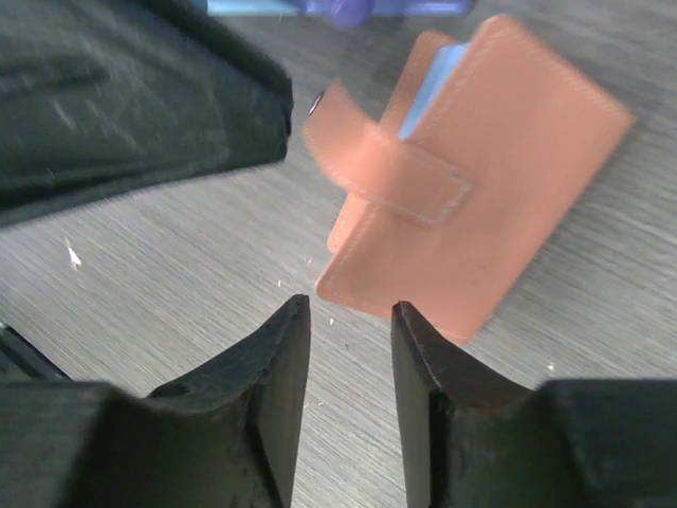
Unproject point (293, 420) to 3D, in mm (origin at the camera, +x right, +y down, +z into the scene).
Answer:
(-10, 37, 103)

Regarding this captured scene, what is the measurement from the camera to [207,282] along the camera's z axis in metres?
0.266

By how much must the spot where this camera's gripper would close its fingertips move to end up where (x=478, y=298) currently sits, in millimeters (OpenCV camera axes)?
(51, 0, 27)

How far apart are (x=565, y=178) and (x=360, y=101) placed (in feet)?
0.303

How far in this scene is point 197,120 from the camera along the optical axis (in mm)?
91

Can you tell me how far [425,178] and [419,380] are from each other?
80 mm

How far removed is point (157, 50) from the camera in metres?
0.082

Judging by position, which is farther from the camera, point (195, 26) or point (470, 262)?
point (470, 262)

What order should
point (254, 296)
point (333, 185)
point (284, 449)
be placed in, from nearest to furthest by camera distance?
point (284, 449) → point (333, 185) → point (254, 296)

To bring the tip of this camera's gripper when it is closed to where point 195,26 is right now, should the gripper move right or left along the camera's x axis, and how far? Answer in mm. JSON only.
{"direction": "left", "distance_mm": 34}

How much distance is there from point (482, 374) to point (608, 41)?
5.45 inches

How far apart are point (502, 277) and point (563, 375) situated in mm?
54

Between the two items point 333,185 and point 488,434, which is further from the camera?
point 333,185

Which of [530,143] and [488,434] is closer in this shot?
[488,434]

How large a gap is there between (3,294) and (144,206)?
0.183 meters

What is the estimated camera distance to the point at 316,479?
26.1cm

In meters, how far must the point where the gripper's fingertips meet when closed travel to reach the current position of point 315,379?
0.110

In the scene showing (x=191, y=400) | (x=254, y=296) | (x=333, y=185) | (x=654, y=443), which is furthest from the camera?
(x=254, y=296)

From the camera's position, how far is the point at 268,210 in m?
0.236

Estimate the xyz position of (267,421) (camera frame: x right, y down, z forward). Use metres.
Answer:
(-0.011, 0.026, 0.071)

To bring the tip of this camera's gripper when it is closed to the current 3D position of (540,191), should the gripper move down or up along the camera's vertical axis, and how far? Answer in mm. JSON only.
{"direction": "up", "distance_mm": 40}

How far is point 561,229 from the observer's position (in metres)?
0.175

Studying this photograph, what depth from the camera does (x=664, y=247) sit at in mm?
161

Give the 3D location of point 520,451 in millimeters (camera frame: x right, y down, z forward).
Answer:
(15, 16, 37)

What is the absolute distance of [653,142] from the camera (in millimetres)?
155

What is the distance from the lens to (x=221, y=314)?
0.874 feet

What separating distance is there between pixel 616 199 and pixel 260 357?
145 millimetres
